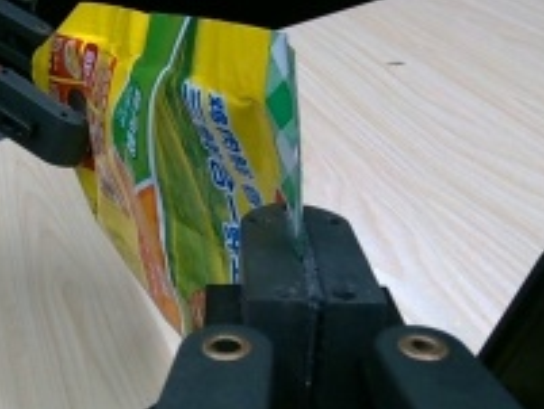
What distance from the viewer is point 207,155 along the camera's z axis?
126 millimetres

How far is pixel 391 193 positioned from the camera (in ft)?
1.255

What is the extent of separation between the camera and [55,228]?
14.50 inches

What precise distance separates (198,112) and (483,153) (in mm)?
329

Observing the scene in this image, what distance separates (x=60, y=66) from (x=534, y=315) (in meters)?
0.178

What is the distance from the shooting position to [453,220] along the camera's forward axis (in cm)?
36.3

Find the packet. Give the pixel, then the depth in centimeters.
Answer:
[207,147], 12.5 centimeters

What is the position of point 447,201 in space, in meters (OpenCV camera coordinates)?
(0.109, -0.002, 0.375)

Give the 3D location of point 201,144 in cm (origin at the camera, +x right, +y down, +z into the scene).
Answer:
(-1.5, -1.3, 12.7)

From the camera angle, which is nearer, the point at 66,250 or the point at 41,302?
the point at 41,302

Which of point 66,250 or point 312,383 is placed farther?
point 66,250

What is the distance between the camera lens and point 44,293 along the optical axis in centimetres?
33.0

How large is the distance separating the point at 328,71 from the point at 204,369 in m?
0.453

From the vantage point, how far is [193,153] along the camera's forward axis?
0.133m

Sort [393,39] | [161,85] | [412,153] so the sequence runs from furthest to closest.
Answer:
[393,39] > [412,153] > [161,85]

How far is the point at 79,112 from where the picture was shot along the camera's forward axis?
8.43 inches

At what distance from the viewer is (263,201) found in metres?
0.113

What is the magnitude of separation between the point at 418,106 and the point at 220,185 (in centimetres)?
35.5
